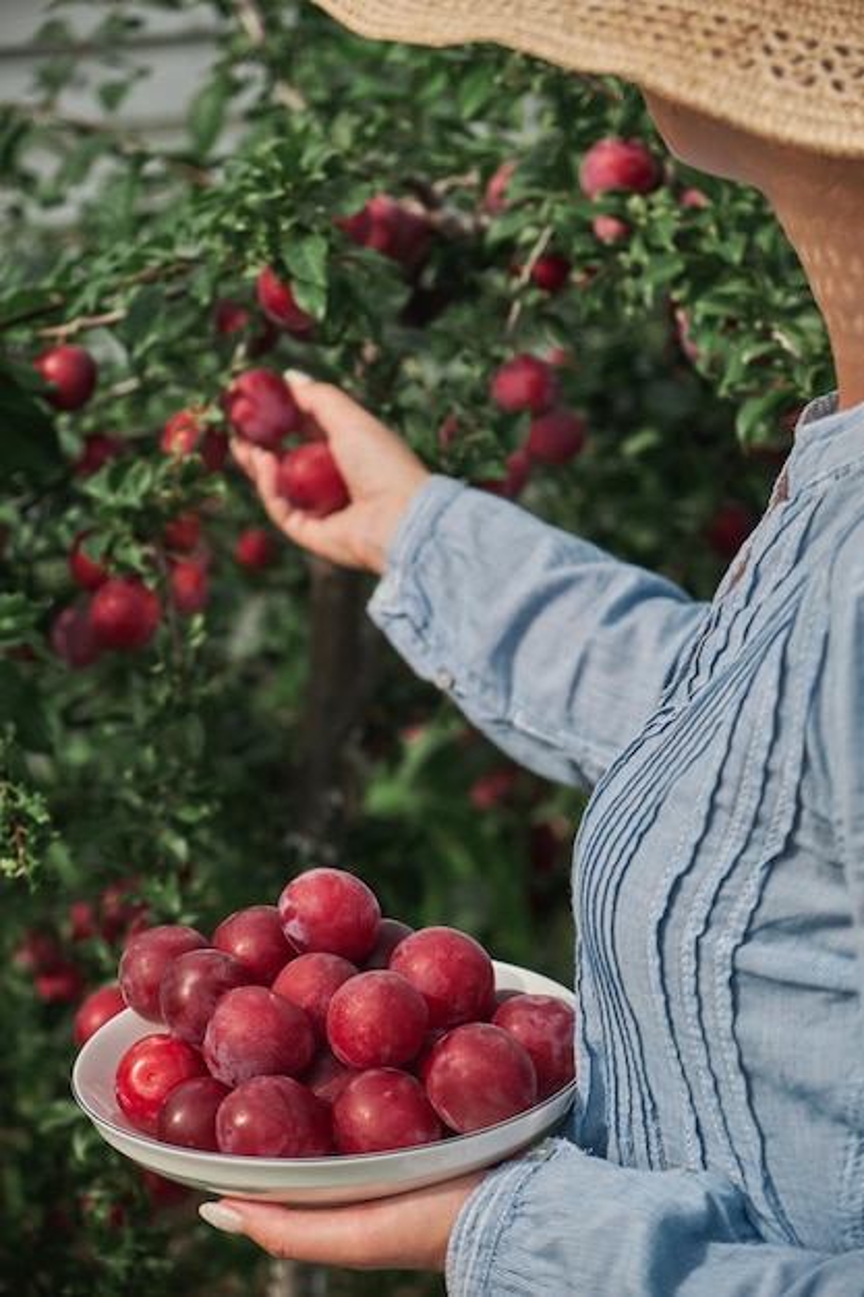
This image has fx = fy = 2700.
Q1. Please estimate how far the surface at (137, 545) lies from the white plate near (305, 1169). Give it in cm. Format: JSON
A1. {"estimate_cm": 55.9}

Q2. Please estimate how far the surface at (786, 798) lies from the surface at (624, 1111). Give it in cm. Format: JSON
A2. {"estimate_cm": 19.5}

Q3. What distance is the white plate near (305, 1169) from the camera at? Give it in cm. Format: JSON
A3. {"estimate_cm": 116.9}

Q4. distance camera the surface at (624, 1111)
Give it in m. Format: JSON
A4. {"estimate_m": 1.228}

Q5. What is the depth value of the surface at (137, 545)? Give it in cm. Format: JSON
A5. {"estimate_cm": 163.3}

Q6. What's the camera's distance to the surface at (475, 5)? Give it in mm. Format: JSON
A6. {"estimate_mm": 1178}

